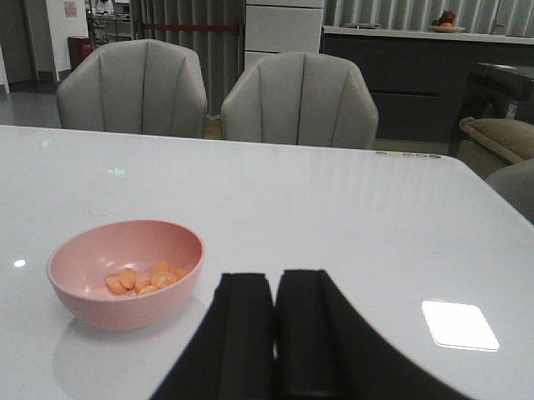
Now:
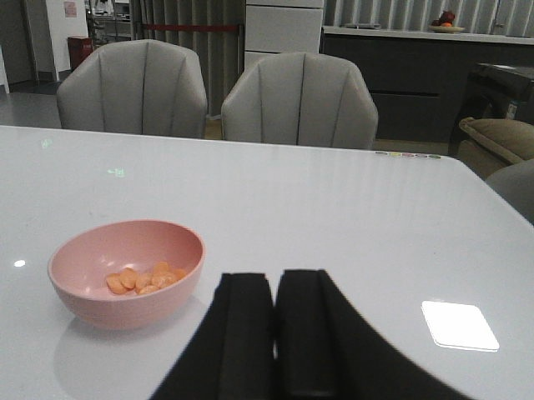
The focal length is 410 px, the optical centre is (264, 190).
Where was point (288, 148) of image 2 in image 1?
[288, 148]
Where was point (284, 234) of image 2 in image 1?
[284, 234]
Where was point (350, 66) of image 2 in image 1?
[350, 65]
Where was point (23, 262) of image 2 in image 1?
[23, 261]
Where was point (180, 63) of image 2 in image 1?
[180, 63]
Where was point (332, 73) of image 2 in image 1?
[332, 73]
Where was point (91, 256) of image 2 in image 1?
[90, 256]
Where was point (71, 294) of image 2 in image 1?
[70, 294]
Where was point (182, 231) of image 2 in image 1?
[181, 231]
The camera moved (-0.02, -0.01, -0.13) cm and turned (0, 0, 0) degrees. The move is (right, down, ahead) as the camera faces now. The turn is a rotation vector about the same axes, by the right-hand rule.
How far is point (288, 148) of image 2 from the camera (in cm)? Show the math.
In image 1: (288, 148)
Lens distortion: small
Corrected for the turn = (288, 148) rotated by (0, 0, 0) degrees = (288, 148)
Disparity in x = 288 - 288 = 0 px, too small to triangulate
Depth by eye ≈ 88.9 cm
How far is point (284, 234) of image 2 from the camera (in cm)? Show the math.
In image 1: (284, 234)
Lens distortion: small
Corrected for the turn = (284, 234) rotated by (0, 0, 0) degrees = (284, 234)
Disparity in x = 284 - 284 = 0 px, too small to triangulate
Depth by eye ≈ 54.5 cm
